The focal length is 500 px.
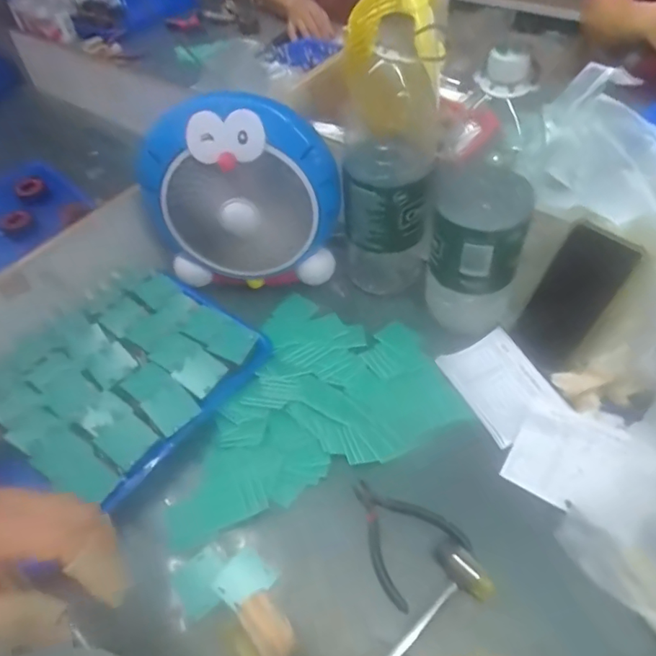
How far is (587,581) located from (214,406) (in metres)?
0.390

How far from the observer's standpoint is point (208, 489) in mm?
509

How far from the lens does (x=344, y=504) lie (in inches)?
19.70

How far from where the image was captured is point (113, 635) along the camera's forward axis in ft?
1.427

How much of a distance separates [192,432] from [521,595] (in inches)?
13.83

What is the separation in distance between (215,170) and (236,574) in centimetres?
42.7

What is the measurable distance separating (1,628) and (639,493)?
50.3cm

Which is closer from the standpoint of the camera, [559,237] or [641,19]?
[559,237]

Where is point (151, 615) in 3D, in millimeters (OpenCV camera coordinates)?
(-155, 254, 444)

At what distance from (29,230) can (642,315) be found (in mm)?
845

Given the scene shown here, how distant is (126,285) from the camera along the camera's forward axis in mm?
648

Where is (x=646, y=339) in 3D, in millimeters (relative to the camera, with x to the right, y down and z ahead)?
(315, 12, 498)

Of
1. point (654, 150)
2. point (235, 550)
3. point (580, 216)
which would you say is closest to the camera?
point (235, 550)

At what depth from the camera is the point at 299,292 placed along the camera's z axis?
0.684 m

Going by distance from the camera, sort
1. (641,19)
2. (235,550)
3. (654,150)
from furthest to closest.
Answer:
(641,19) > (654,150) > (235,550)

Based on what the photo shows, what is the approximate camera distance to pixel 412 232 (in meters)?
0.608

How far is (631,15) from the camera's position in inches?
36.35

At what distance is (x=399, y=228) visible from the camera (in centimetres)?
60.3

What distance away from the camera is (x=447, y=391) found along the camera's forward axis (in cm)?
58.5

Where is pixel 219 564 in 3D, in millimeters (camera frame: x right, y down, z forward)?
(-102, 222, 474)

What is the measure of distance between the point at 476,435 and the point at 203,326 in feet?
1.098
